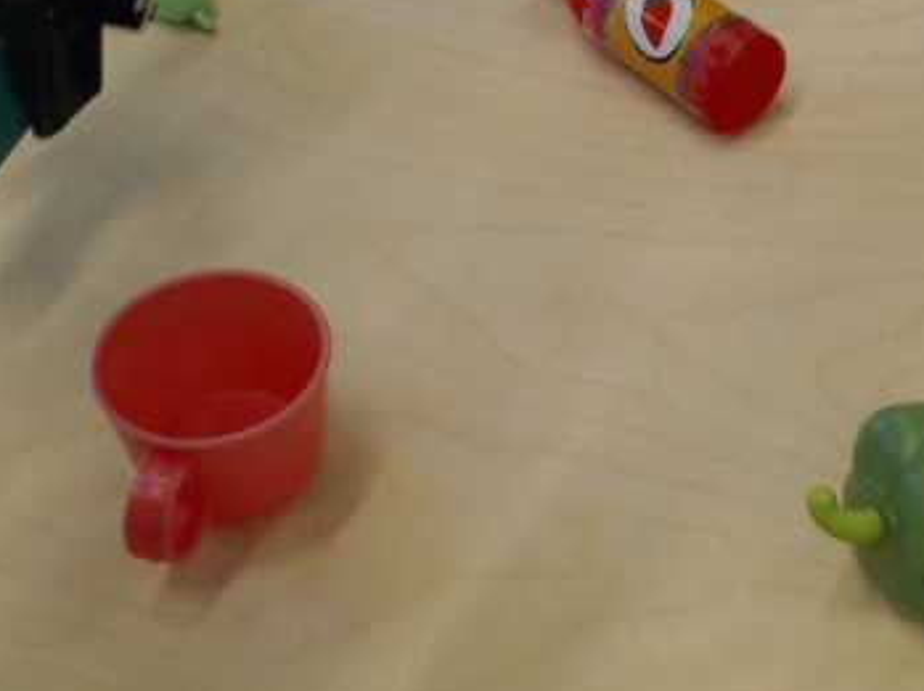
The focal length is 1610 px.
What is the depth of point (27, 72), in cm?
45.0
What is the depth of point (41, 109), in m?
0.459
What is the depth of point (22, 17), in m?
0.436
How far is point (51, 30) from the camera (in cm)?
43.9
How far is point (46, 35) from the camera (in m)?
0.438
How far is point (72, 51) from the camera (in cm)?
46.6
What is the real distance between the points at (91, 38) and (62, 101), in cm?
2.2
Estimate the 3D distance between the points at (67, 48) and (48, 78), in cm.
1.8
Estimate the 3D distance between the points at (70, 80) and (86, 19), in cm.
3.3
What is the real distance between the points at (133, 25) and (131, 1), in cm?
0.6
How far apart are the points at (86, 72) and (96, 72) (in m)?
0.004
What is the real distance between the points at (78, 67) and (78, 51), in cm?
0.5
